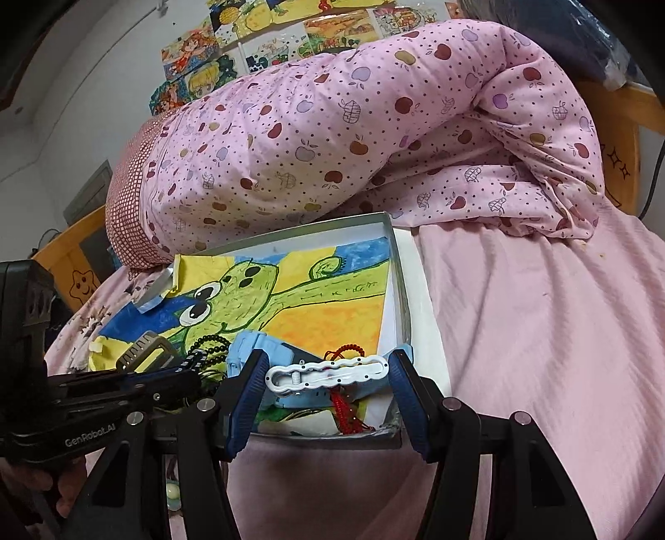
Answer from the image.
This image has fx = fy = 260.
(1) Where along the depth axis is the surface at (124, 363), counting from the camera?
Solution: 16.3 centimetres
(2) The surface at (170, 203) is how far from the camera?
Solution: 30.2 centimetres
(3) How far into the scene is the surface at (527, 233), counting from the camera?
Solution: 20.9 centimetres
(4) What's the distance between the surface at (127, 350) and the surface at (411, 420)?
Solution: 23.5 centimetres
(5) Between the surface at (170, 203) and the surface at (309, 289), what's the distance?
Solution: 24.6 centimetres
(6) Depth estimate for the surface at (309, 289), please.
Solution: 25.7 centimetres
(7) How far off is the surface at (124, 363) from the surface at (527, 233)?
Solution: 41.4 centimetres
